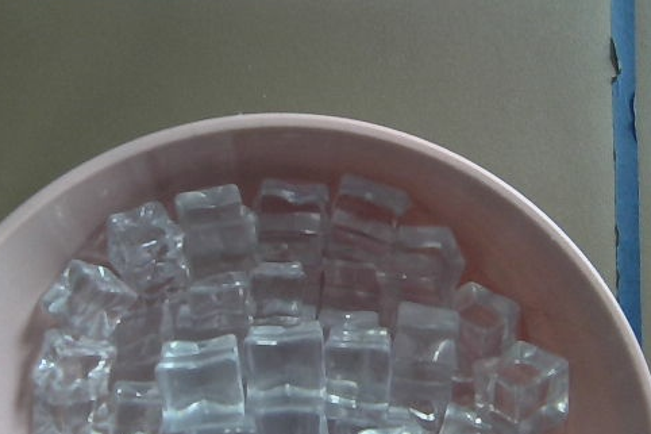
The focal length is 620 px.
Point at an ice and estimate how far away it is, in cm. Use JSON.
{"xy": [197, 371], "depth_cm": 20.0}
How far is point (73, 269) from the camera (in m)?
0.192
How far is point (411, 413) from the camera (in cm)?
20.2
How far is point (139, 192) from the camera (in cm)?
18.4
